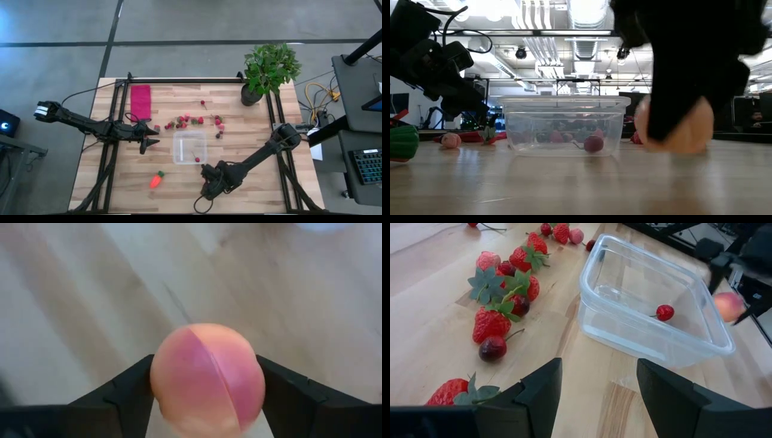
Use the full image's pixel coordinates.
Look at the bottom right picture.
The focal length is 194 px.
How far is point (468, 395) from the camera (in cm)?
12.8
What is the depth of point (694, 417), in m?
0.060
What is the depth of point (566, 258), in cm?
33.9
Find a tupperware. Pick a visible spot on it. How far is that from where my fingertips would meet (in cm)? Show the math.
Where the fingertips would meet: pixel (599, 367), depth ≈ 11.0 cm
Tupperware: pixel (651, 301), depth ≈ 34.5 cm
Forward = object depth - fingertip depth = 34.5 - 11.0 = 23.5 cm
Right of the fingertips ≈ 11.5 cm
Down from the fingertips ≈ -7.7 cm
Total distance = √(forward² + right² + down²) = √(23.5² + 11.5² + (-7.7)²) = 27.3 cm
